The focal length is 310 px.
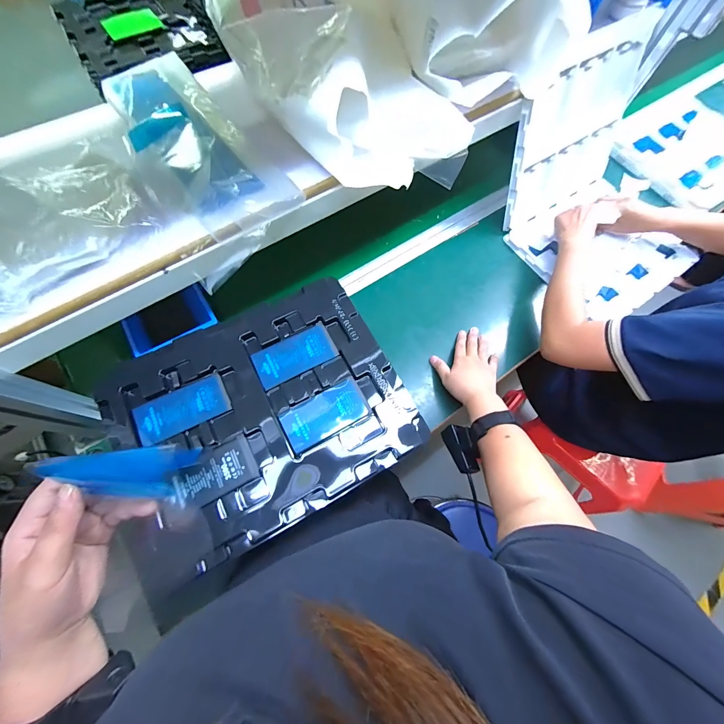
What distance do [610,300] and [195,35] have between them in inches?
38.01

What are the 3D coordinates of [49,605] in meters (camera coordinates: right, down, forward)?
(-0.216, 0.168, 0.217)

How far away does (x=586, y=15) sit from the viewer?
0.41m

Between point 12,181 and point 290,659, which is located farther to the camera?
point 12,181

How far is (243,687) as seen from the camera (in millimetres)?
165

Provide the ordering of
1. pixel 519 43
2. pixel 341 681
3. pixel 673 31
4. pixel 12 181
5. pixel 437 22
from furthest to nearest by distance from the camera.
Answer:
pixel 673 31 → pixel 519 43 → pixel 437 22 → pixel 12 181 → pixel 341 681

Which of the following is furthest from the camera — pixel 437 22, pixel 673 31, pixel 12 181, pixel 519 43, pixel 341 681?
pixel 673 31

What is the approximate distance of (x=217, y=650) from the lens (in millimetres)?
186

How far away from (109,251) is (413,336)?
486 millimetres

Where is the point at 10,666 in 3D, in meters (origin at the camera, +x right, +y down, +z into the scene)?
(-0.236, 0.204, 0.211)

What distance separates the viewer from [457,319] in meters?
0.66

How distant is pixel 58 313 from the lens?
34.5cm

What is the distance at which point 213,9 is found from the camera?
16.89 inches

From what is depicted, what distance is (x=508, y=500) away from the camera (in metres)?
0.34

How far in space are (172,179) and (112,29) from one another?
1.580 ft

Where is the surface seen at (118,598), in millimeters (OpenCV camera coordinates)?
(-212, 206, 275)

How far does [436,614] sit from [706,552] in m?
1.73

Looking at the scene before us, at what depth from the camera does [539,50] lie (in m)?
0.47

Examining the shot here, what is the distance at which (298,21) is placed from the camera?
1.195ft

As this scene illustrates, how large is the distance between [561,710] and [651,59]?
3.295ft

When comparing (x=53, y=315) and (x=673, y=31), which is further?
(x=673, y=31)

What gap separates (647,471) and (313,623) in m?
1.03
